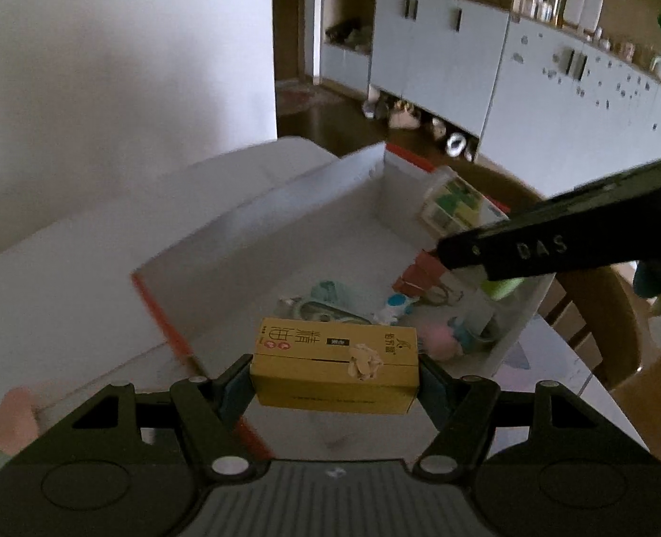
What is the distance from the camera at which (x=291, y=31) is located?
8.133ft

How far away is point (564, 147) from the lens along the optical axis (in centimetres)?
142.0

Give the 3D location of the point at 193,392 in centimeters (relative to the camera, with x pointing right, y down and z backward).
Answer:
(-4.0, 3.5, -9.3)

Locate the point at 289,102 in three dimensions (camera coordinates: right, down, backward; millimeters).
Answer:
(-320, -1276, -2518)

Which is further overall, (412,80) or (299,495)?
(412,80)

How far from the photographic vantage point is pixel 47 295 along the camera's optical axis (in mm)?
334

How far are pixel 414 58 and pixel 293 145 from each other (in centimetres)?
186.7

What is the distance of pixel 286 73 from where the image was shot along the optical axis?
2.728 m

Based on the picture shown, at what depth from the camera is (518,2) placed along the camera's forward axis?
3.997 ft

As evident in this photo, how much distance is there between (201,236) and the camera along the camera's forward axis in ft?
0.842

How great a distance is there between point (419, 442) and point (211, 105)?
46.85 inches

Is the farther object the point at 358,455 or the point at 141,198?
the point at 141,198

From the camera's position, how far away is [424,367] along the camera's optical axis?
12.9 centimetres

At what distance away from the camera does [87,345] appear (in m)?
0.298

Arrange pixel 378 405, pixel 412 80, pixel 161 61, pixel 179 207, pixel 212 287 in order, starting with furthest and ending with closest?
1. pixel 412 80
2. pixel 161 61
3. pixel 179 207
4. pixel 212 287
5. pixel 378 405

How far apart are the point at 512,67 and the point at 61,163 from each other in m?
1.999

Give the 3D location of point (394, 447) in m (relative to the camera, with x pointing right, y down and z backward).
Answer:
(0.050, 0.139, -0.248)

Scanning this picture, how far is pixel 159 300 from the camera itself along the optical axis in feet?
0.830

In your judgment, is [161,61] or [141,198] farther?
[161,61]

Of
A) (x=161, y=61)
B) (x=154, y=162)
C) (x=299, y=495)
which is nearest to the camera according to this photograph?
(x=299, y=495)

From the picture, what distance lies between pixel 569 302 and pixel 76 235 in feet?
2.282

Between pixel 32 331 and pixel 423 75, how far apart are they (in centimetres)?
228.4

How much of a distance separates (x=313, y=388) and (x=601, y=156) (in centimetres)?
182.3
